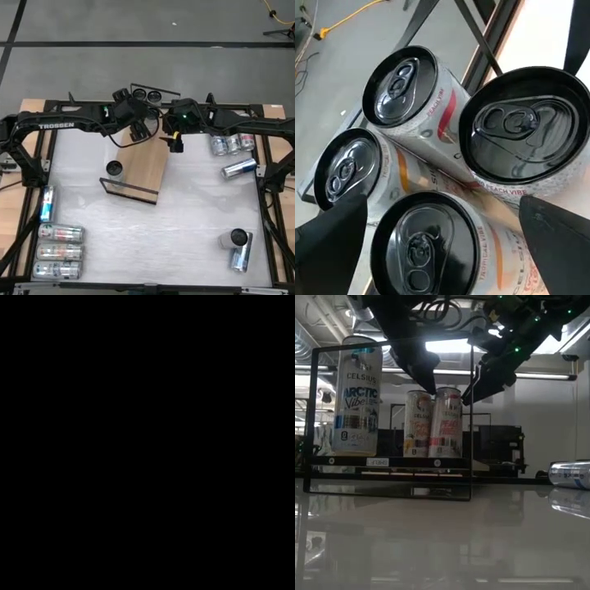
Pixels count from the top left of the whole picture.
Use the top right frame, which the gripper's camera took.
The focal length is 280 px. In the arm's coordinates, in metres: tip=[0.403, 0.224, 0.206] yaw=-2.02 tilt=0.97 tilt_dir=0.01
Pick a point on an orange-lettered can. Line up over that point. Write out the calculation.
Orange-lettered can: at (423, 249)
Where the gripper would land: (453, 211)
Gap right in the picture ≈ -0.015 m
Gap up in the picture ≈ -0.014 m
Picture right, in the arm's axes = (cos(yaw), sin(yaw)) = (cos(-2.02), sin(-2.02)) = (-0.434, -0.901)
Picture up, in the arm's axes = (-sin(yaw), cos(yaw)) = (0.901, -0.434)
Move = gap right * picture right + gap up * picture up = -0.015 * (-0.434, -0.901) + (-0.014) * (0.901, -0.434) = (-0.006, 0.020) m
Goal = tip + move = (0.403, 0.224) + (-0.006, 0.020) = (0.397, 0.244) m
Length of the move = sqrt((-0.006)^2 + 0.020^2) = 0.021 m
Lined up before the move (within 0.02 m)? 0.021 >= 0.02, so no
